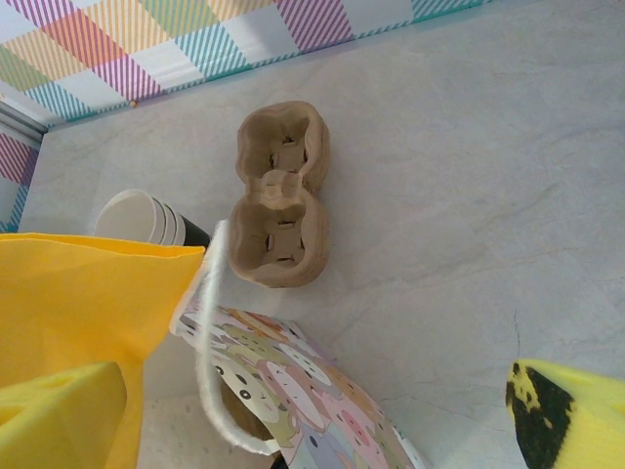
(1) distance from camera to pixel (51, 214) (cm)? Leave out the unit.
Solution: 69.2
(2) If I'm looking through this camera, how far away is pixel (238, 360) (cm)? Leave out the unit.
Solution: 20.5
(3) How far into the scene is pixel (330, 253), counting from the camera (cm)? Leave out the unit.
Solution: 46.7
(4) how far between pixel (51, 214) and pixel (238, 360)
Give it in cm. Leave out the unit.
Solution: 65.8
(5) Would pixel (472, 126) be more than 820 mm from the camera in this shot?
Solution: No.
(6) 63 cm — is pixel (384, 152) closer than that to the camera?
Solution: Yes.
